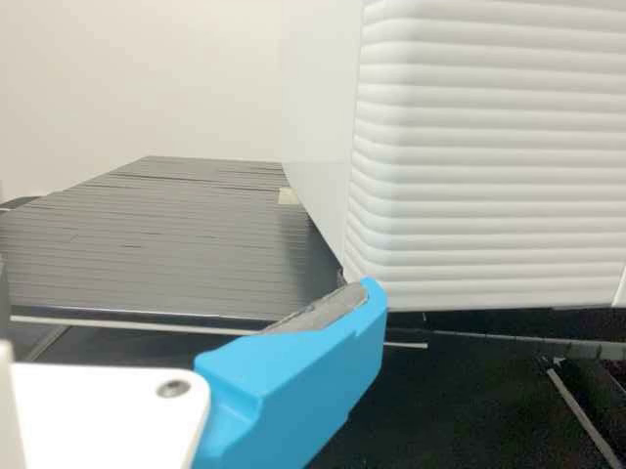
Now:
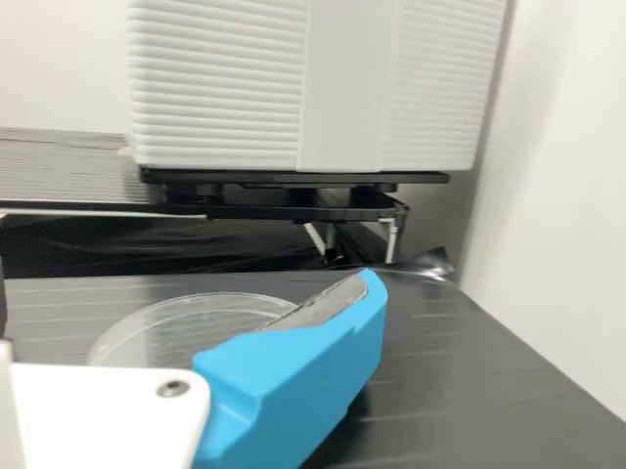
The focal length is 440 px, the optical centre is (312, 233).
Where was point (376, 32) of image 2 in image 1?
out of view
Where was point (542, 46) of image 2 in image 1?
out of view
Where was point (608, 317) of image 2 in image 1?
out of view
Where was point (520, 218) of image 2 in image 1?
out of view
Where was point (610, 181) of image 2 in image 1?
out of view
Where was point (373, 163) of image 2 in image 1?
out of view
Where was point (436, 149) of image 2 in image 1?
out of view
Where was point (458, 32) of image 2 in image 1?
out of view
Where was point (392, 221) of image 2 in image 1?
out of view
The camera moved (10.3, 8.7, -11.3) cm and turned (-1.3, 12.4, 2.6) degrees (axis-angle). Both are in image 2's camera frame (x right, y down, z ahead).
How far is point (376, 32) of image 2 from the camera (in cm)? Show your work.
In image 1: out of view, so can't triangulate
Depth by eye ≈ 30.4 cm
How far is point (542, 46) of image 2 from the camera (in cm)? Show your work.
In image 1: out of view, so can't triangulate
Depth by eye ≈ 31.6 cm
